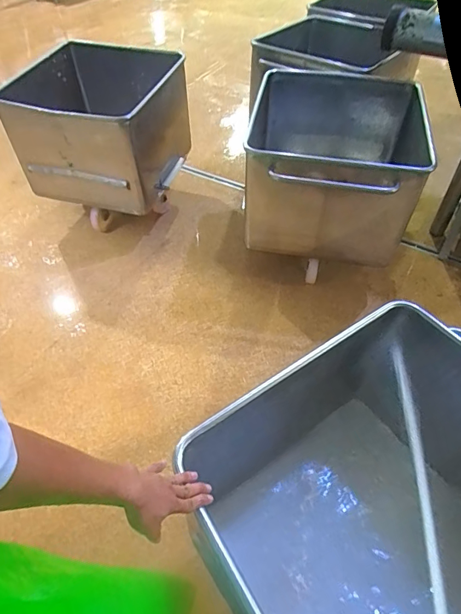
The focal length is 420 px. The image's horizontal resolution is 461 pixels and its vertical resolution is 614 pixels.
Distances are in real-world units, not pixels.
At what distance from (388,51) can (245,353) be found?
4.701 ft

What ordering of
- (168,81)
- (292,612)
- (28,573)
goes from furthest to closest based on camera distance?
(168,81)
(292,612)
(28,573)

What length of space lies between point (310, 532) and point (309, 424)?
0.260 meters

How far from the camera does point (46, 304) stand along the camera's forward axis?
5.488 feet

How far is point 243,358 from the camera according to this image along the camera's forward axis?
1.544m

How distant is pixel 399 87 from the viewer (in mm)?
1730

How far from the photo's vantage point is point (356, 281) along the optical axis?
1.882 meters

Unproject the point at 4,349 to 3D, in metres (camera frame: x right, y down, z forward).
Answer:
(-0.853, 0.162, 1.581)

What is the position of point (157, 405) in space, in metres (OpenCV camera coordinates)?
(-0.247, 0.334, 1.419)

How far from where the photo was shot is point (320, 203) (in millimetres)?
1672

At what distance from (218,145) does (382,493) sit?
2.235 m

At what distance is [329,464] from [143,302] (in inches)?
39.13

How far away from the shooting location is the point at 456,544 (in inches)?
39.72

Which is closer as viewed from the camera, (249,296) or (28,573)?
(28,573)

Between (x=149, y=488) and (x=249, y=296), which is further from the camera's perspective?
(x=249, y=296)

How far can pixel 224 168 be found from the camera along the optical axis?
255.3cm

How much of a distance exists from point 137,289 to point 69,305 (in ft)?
0.927

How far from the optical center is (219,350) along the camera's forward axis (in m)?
1.575

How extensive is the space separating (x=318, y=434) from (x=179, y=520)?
45.7 centimetres

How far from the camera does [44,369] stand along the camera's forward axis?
1525mm

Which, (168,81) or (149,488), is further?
(168,81)

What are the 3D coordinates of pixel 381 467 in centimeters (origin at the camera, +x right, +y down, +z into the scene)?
(39.4, 41.8, 109.2)

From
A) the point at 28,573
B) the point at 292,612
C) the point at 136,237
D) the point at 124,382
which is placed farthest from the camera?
the point at 136,237
